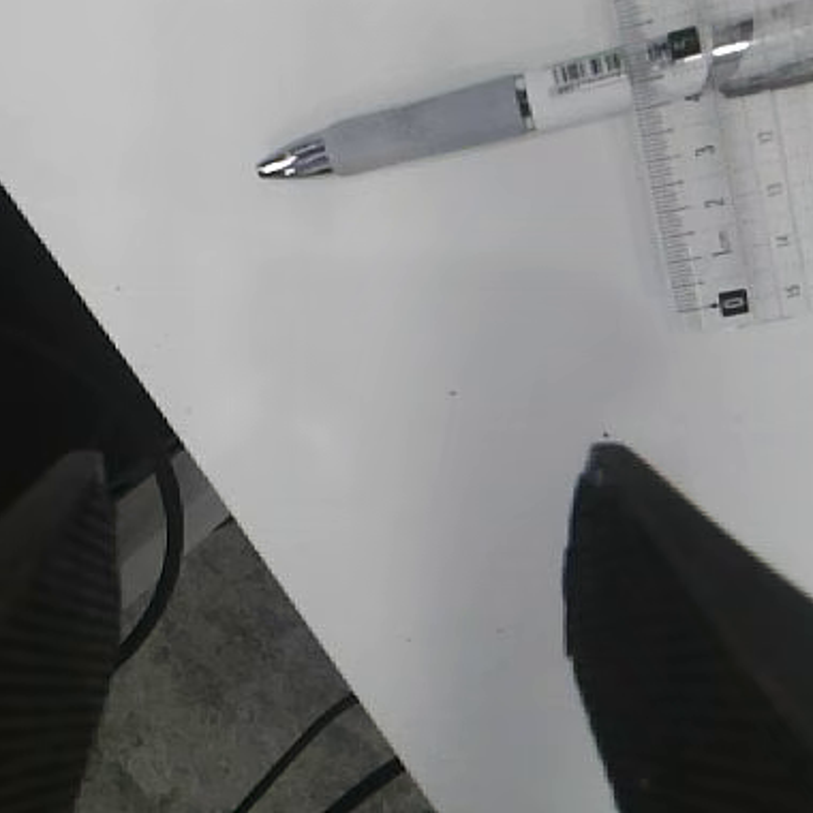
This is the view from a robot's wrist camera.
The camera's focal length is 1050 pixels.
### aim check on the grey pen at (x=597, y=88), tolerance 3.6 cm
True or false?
False.

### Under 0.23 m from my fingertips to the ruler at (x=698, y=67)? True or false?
True.

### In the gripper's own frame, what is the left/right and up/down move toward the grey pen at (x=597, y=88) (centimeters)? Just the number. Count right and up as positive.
(5.0, 2.1)

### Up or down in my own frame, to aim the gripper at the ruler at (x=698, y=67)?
up

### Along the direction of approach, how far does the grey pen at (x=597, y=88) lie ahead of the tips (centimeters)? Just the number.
8.9

